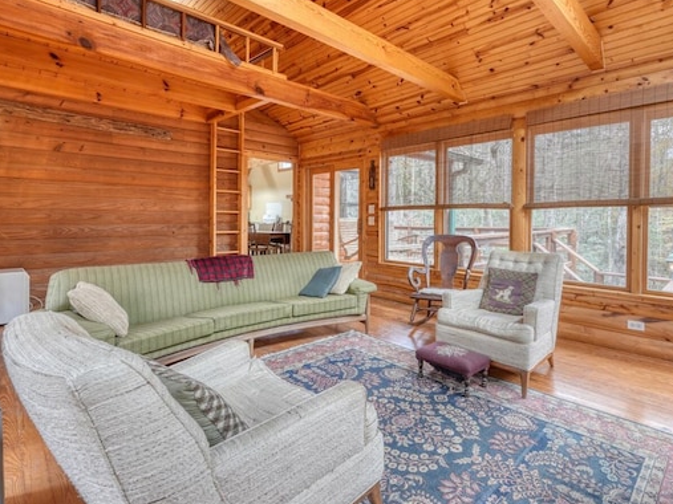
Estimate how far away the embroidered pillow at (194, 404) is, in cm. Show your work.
Opposite edges: (152, 361), (218, 444)
Real span ≈ 31.2 cm
Span in pixels = √((218 - 152)² + (444 - 361)²) = 106 px
Focal length ≈ 380 px
Distance = focal length × real span / span in pixels = 380 × 31.2 / 106 = 111.8 cm
